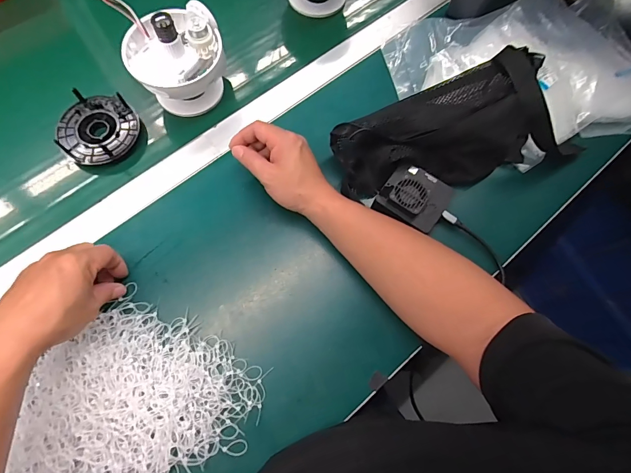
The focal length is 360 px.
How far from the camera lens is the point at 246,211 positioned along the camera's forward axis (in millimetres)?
451

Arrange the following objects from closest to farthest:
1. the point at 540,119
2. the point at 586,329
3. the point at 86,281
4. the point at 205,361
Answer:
the point at 86,281
the point at 205,361
the point at 540,119
the point at 586,329

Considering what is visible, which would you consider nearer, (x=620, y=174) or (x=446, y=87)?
(x=446, y=87)

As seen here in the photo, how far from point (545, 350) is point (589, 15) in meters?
0.507

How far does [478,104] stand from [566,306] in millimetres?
879

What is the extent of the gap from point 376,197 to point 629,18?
0.545m

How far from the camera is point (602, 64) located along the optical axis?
1.624ft

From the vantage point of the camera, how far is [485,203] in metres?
0.471

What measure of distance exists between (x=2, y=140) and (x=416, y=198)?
795mm

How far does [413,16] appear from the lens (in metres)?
0.550

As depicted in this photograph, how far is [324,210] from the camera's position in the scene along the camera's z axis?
39.8 cm

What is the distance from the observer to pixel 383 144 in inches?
17.16

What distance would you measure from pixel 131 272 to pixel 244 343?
159 millimetres

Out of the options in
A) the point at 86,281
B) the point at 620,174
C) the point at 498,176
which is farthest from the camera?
the point at 620,174

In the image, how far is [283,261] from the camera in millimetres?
441

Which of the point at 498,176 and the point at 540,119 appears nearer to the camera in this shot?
the point at 540,119

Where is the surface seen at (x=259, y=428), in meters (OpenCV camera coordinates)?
(-0.060, 0.205, 0.382)

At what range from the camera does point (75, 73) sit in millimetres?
705

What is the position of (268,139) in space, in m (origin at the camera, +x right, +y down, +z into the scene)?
(-0.053, -0.109, 0.406)

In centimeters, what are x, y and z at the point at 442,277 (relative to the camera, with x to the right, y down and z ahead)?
(12.4, 4.0, 35.2)

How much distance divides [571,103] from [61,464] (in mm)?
723

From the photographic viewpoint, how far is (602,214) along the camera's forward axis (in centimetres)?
70.2

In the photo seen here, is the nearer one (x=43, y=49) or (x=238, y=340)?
(x=238, y=340)
